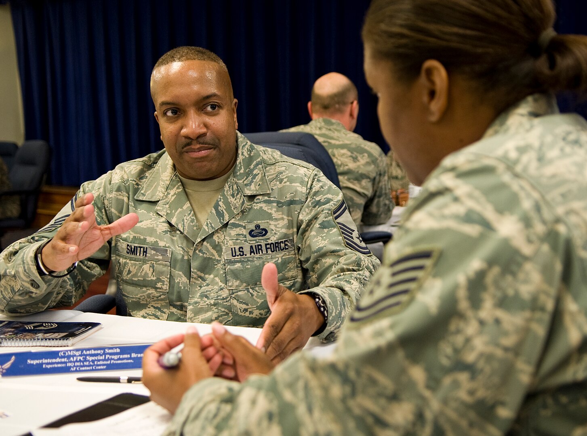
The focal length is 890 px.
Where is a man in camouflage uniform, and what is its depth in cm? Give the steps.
Pixel: (350, 149)
Edges: (319, 77), (380, 223)
Size in the image = √((380 − 319)² + (223 − 77)²) = 158 px
Actual size ≈ 75.0 cm
Distance = focal length × actual size ÷ size in the image = 890 × 75.0 ÷ 158 = 422.5 cm
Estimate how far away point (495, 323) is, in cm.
147.5
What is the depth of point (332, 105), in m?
4.639
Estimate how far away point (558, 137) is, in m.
1.581
